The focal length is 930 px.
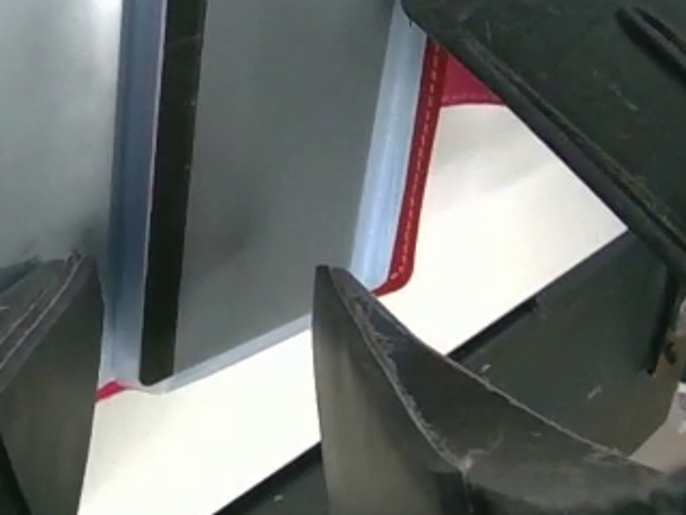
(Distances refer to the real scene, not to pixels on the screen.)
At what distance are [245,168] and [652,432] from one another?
0.357m

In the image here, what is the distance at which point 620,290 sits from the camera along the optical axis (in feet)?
1.155

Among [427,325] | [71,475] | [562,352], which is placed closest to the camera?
[71,475]

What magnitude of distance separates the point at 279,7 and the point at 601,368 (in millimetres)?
260

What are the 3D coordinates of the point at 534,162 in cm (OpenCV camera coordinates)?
(5.2, -2.7, 26.3)

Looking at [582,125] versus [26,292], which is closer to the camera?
[26,292]

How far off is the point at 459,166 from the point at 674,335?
8.25 inches

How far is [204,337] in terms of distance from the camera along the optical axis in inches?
6.61

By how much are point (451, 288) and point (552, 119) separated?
0.345ft

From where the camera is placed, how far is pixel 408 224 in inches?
8.83

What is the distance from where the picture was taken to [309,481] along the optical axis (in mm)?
245

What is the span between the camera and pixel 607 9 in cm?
15.1

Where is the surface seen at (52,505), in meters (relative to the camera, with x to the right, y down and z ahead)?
(-0.035, 0.029, 0.110)

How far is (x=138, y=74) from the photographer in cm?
13.2

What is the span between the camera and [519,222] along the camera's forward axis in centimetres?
27.1

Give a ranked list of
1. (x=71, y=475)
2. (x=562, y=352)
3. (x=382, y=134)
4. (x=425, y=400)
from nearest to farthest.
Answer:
1. (x=425, y=400)
2. (x=71, y=475)
3. (x=382, y=134)
4. (x=562, y=352)

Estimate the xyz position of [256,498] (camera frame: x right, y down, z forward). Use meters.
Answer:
(-0.022, 0.059, 0.232)

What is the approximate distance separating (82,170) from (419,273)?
0.121 metres

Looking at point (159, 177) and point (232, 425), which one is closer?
point (159, 177)

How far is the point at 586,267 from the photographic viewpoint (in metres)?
0.321

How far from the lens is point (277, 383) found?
0.214 metres

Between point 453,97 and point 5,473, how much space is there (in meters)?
0.149

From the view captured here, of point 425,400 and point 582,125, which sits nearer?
point 425,400
